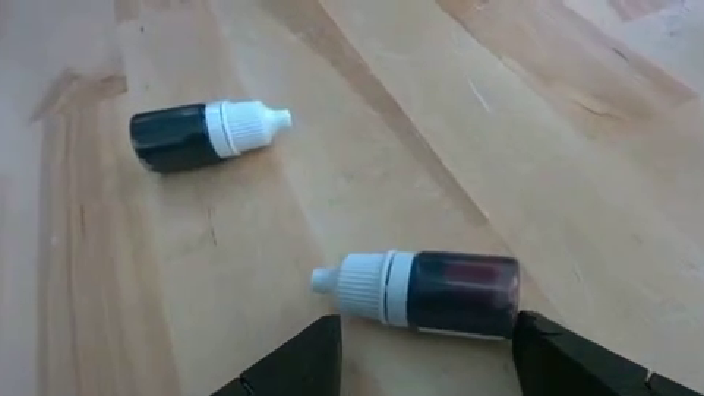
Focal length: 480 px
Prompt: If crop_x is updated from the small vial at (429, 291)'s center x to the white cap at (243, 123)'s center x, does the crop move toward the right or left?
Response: left

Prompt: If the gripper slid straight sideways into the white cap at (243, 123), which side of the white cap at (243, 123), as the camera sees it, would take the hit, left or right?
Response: right

